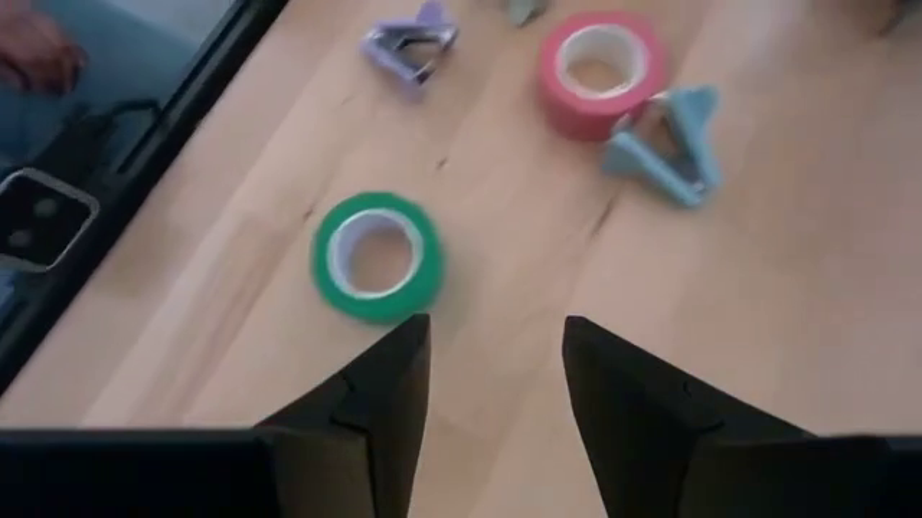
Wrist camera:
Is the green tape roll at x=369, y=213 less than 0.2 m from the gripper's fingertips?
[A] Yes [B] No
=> [A] Yes
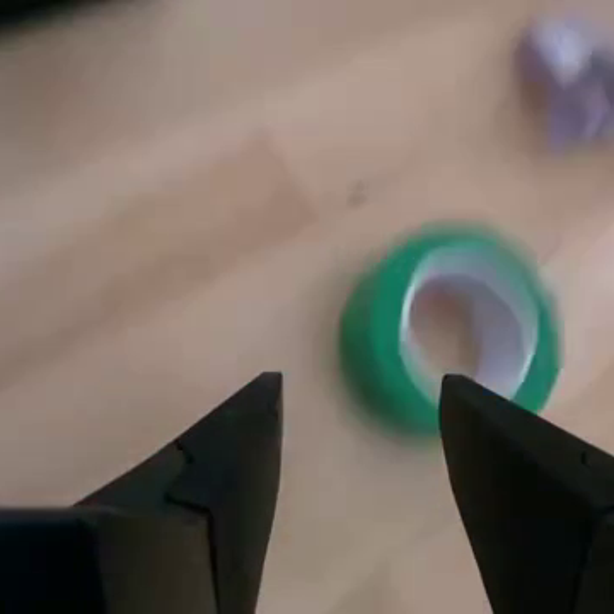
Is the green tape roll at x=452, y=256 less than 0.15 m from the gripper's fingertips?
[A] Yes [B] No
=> [A] Yes
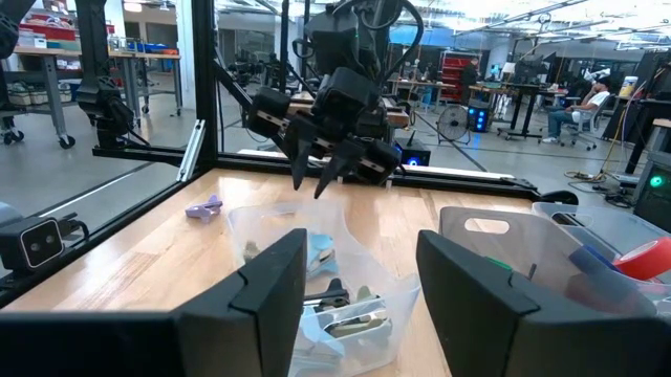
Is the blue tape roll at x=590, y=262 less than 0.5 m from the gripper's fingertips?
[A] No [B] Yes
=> [B] Yes
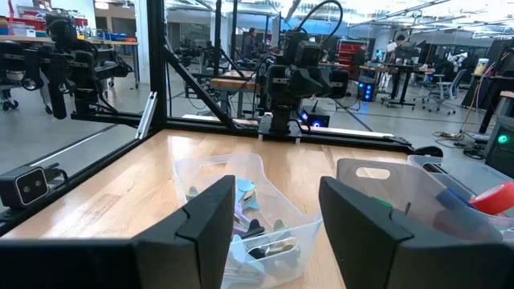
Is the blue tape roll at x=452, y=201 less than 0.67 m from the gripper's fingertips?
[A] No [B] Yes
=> [B] Yes
